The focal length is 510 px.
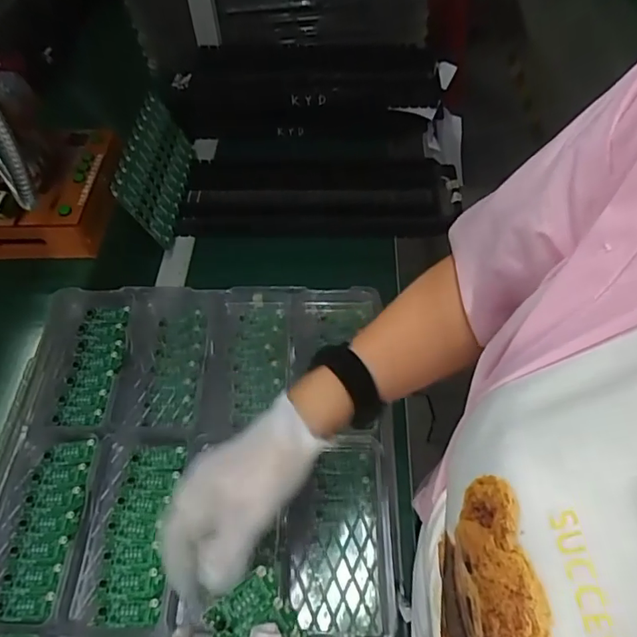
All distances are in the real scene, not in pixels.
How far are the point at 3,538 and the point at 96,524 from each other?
0.300ft

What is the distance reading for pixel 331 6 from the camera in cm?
96.7

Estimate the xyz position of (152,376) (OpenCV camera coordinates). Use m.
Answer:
(-0.191, 0.066, 0.577)

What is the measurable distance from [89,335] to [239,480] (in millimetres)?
361

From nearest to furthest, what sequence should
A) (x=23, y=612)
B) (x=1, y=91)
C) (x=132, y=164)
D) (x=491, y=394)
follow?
1. (x=491, y=394)
2. (x=23, y=612)
3. (x=132, y=164)
4. (x=1, y=91)

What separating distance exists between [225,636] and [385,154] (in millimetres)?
816

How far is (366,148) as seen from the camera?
911 millimetres

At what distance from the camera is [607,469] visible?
0.595 feet

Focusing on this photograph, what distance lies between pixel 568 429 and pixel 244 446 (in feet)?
0.69

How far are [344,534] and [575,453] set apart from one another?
33.1 centimetres

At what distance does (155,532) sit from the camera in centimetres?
47.0

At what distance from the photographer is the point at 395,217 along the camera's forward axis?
768 millimetres

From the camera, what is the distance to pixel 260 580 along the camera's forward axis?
0.34 m

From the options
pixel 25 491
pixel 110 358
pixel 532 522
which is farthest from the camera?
pixel 110 358

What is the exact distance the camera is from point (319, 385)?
37.2 cm

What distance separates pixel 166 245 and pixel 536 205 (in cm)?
55.7

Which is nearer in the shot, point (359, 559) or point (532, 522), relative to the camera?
point (532, 522)

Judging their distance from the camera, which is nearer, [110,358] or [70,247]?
[110,358]

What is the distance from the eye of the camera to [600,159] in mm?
226

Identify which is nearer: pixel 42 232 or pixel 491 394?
pixel 491 394

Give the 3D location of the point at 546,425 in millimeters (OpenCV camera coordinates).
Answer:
(89, 42, 203)

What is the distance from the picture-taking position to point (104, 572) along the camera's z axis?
0.46m

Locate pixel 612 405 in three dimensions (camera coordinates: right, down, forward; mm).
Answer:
(105, 31, 186)
